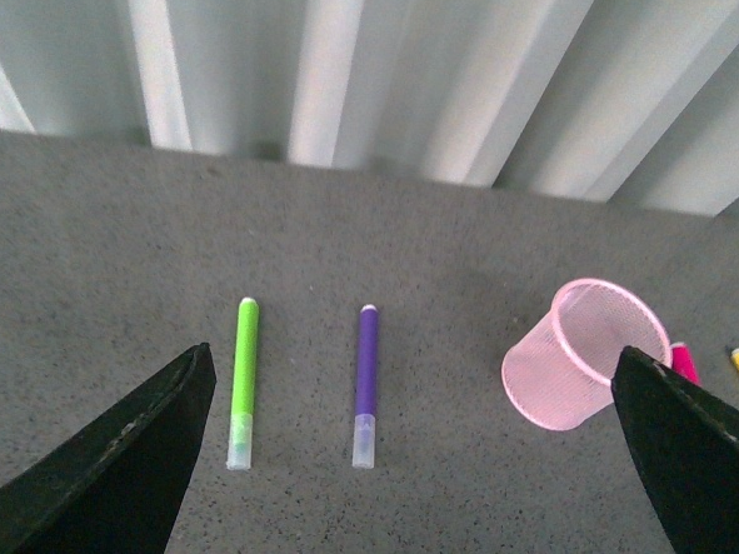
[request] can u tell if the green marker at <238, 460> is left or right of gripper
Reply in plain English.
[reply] To bring the tool in line with the green marker at <238, 460>, nudge it left.
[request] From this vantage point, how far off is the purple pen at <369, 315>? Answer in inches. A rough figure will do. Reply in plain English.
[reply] The depth of the purple pen at <369, 315> is 17 in.
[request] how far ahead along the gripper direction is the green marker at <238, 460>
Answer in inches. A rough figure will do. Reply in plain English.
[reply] Projected onto the approach axis, the distance from the fingertips to the green marker at <238, 460> comes to 6 in.
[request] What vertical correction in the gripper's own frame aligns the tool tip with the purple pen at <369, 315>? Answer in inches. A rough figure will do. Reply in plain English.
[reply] For the arm to point straight at the purple pen at <369, 315>, its up/down shift in the end effector's frame is 7 in down.
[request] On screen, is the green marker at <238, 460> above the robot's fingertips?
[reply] No.
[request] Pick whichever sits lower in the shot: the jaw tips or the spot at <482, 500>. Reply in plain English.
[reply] In the shot, the spot at <482, 500> appears lower than the jaw tips.
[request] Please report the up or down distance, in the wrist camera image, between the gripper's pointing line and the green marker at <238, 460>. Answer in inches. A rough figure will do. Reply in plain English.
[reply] In the gripper frame, the vertical correction needed to align with the green marker at <238, 460> is 8 in down.
